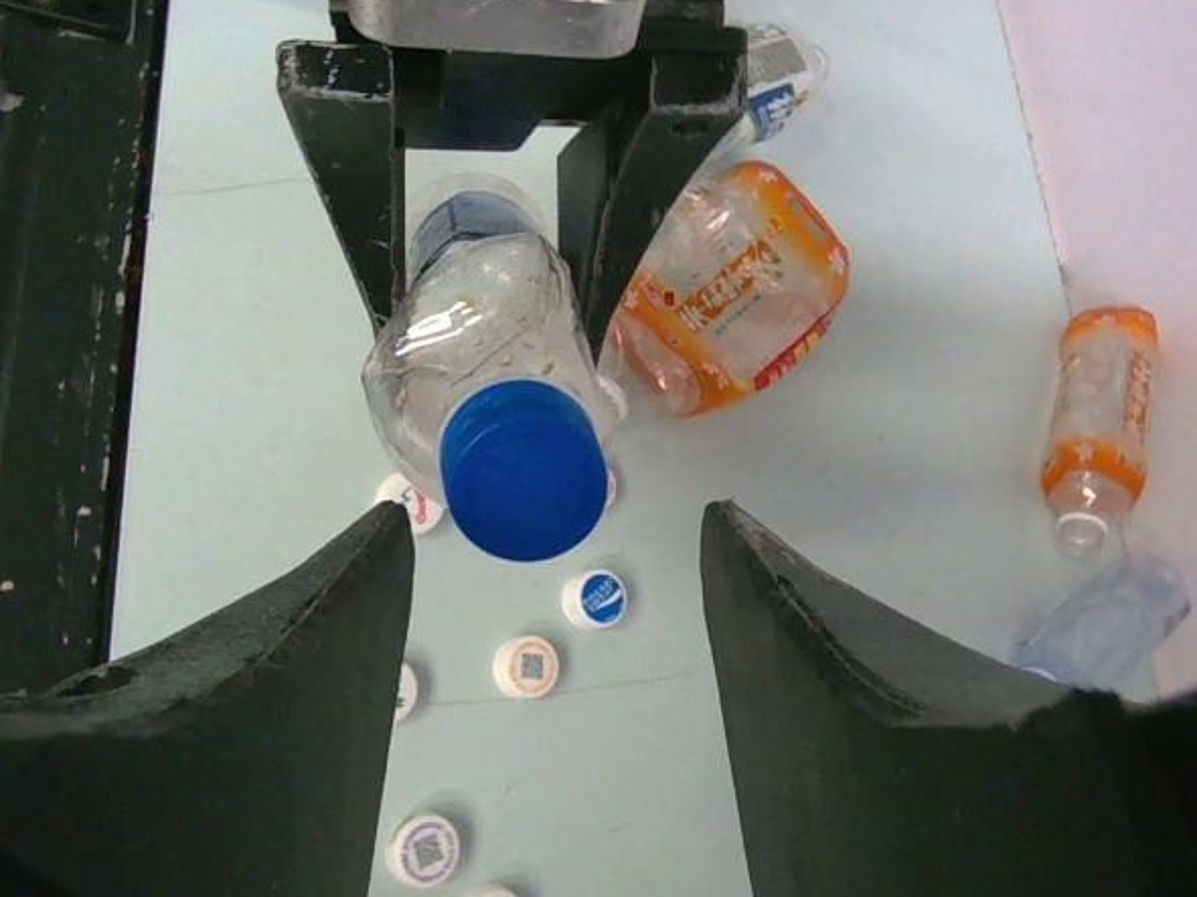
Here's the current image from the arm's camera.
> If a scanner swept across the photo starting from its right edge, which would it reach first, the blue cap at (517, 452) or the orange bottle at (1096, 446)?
the orange bottle
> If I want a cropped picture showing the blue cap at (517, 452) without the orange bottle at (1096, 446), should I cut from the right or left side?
right
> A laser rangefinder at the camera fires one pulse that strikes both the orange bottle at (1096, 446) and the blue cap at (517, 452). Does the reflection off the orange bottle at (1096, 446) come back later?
yes
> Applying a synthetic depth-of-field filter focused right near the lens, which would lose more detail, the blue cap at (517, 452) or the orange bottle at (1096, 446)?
the orange bottle
